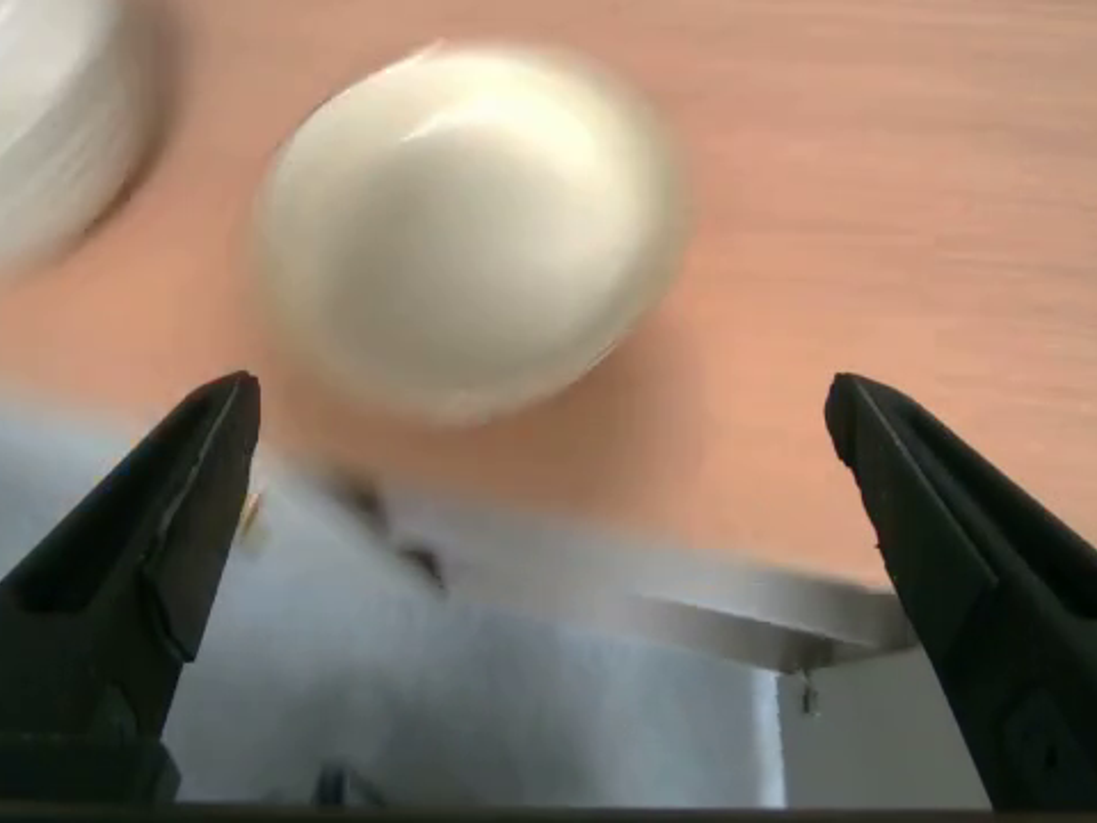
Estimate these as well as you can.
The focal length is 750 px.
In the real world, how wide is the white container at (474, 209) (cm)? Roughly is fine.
~15cm
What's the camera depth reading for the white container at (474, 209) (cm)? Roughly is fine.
~28cm
